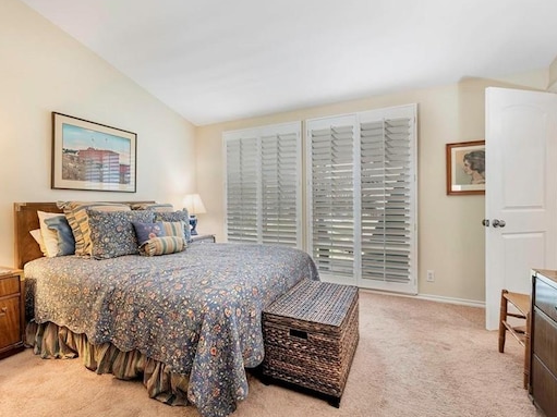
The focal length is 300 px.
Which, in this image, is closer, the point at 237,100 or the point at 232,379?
the point at 232,379

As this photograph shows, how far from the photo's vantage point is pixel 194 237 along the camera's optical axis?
11.2 feet

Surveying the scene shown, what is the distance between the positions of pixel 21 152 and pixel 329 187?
126 inches

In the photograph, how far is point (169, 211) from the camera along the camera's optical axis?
3.00 metres

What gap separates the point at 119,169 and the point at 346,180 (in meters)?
2.70

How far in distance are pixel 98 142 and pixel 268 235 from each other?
7.83 ft

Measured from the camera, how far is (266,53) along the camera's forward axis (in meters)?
2.87

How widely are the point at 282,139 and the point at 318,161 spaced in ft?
1.96

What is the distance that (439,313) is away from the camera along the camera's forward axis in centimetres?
305

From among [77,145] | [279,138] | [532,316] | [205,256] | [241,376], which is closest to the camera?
[241,376]

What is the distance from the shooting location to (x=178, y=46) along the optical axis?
2.78 m

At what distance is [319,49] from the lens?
9.11 feet

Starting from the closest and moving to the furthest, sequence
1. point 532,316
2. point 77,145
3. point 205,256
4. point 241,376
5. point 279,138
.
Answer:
point 241,376
point 532,316
point 205,256
point 77,145
point 279,138

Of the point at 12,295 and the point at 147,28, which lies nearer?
the point at 12,295

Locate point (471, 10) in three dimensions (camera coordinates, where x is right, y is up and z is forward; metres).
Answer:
(1.42, 1.48, 2.32)

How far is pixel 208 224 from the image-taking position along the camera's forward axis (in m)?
4.56

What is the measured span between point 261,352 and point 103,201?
94.5 inches

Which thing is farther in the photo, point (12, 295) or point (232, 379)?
point (12, 295)

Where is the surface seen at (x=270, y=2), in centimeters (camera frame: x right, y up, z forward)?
(-7, 158, 226)

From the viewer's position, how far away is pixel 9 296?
1.98 meters

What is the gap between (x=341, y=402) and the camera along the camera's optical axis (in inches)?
66.4

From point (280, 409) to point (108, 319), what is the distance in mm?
1150

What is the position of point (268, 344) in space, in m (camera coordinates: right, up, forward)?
(-0.07, -0.81, 1.77)
